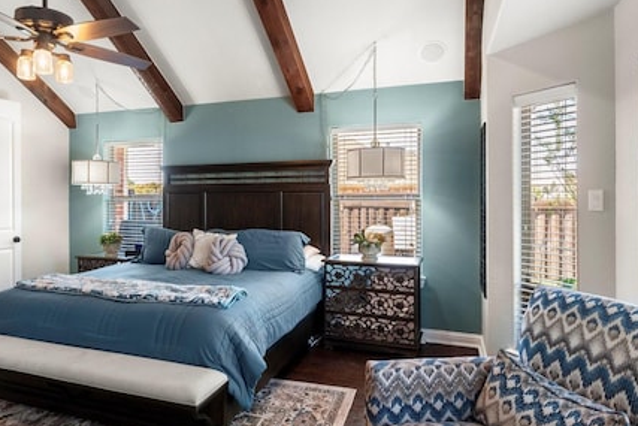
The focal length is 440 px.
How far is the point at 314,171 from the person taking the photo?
14.9ft

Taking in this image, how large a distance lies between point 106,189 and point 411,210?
351cm

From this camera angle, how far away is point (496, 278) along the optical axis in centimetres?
329

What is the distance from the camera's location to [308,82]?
4.30 metres

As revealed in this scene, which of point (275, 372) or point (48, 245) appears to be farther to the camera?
point (48, 245)

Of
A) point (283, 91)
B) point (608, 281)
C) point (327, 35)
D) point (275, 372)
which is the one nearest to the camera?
point (608, 281)

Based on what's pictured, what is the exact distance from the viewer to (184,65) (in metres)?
4.46

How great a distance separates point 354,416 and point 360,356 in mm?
1083

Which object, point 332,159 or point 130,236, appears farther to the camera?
point 130,236

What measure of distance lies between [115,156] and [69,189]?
0.78 m

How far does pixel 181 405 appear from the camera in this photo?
2.17m

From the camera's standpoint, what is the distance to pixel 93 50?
269 cm

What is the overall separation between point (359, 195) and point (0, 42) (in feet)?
13.4

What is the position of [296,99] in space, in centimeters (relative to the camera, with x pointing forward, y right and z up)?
(442, -24, 117)

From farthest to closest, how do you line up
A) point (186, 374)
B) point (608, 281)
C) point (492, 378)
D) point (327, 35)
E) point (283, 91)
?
point (283, 91)
point (327, 35)
point (608, 281)
point (186, 374)
point (492, 378)

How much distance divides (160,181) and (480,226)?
12.1ft

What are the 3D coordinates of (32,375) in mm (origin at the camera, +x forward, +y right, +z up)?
(2502, -1679, -947)

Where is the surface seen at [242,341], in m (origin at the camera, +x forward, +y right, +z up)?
(2.47, -0.43, -0.72)

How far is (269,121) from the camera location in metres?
4.75

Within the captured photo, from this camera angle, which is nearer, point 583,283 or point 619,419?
point 619,419

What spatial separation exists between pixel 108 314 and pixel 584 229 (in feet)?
9.54

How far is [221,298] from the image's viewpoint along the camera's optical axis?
8.69ft

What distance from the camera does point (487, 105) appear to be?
3.30 metres
